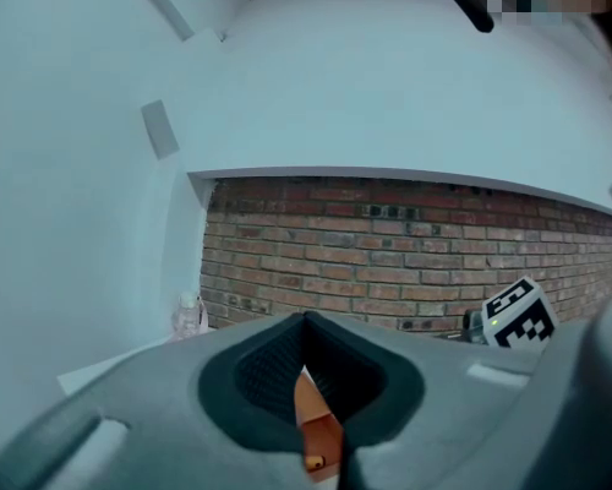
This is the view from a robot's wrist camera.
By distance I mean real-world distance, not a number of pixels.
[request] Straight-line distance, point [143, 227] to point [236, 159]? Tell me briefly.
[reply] Straight-line distance, point [143, 227] to point [236, 159]: 0.469 metres.
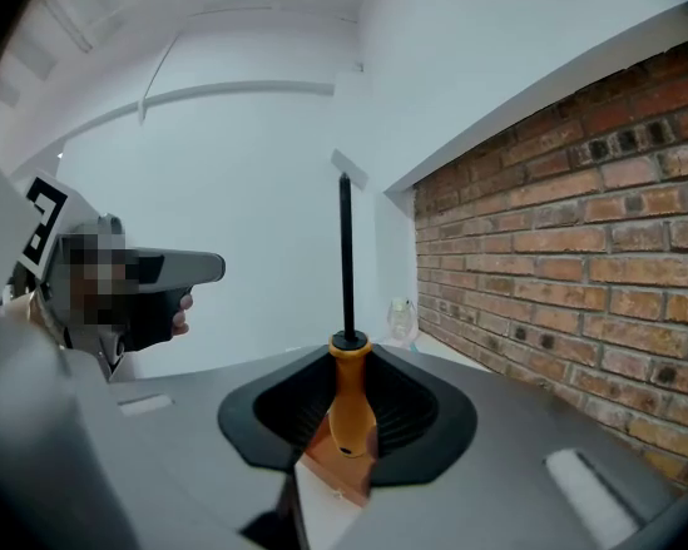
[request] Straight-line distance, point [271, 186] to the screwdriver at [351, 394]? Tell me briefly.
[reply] Straight-line distance, point [271, 186] to the screwdriver at [351, 394]: 0.950 metres.
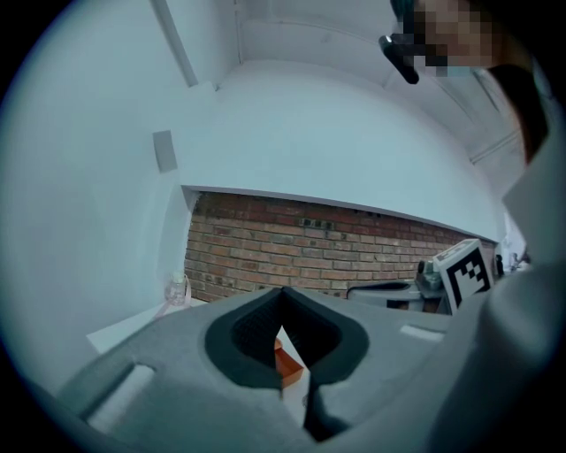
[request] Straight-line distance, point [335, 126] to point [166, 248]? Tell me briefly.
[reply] Straight-line distance, point [335, 126] to point [166, 248]: 1.259 metres.
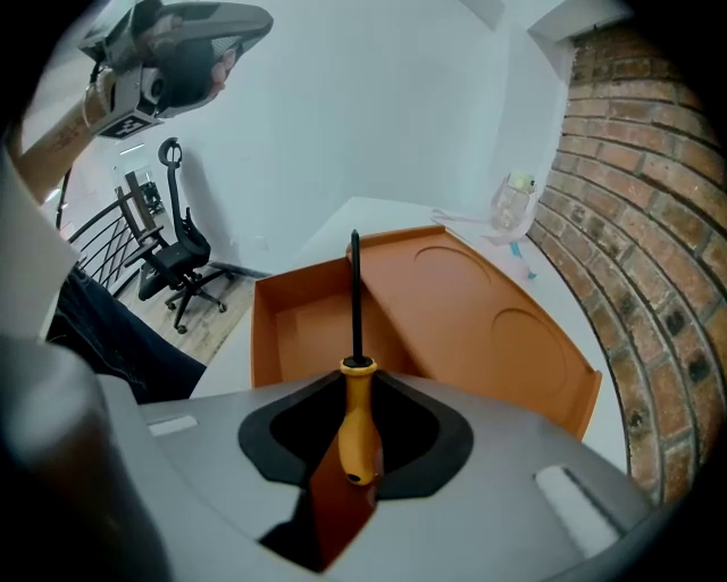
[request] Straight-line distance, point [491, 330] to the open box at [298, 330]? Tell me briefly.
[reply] Straight-line distance, point [491, 330] to the open box at [298, 330]: 0.186 metres.
